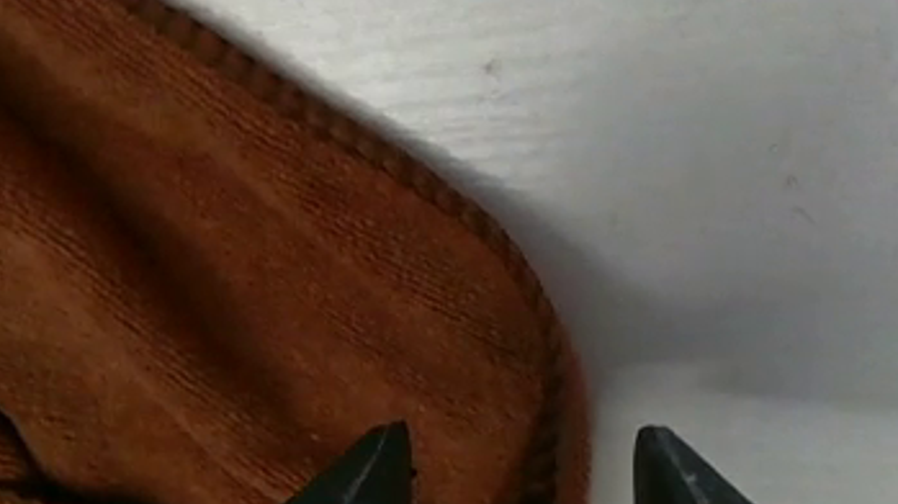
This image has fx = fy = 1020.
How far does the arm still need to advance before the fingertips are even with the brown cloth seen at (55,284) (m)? 0.03 m.
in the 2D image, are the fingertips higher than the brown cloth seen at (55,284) No.
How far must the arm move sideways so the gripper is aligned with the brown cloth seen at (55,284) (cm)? Left: 8 cm.
